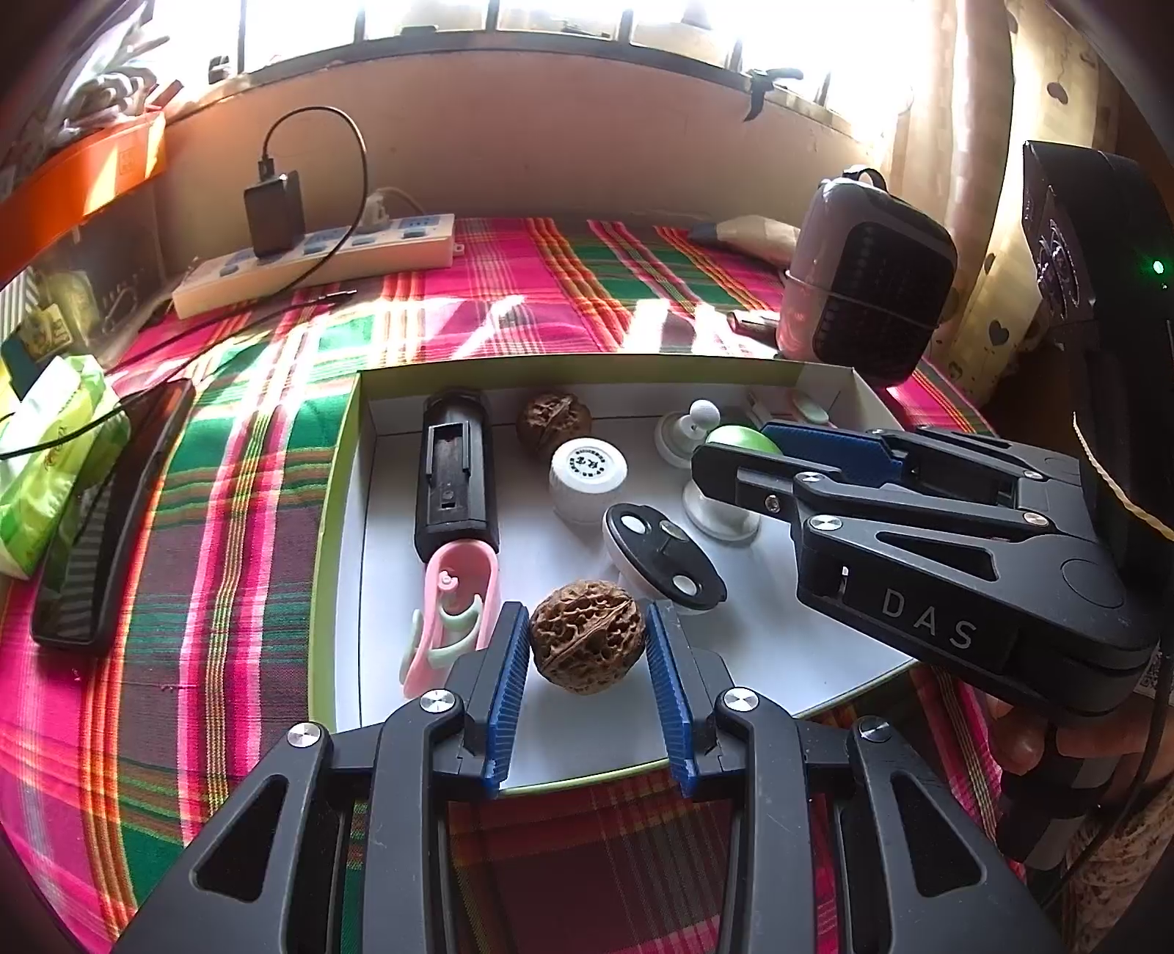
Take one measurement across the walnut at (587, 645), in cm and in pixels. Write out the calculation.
Actual span ≈ 3.0 cm
Endpoints: (587, 580), (587, 695)
Span in pixels = 695 - 580 = 115 px
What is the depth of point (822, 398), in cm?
21.9
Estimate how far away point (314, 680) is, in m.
0.083
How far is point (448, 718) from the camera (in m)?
0.073
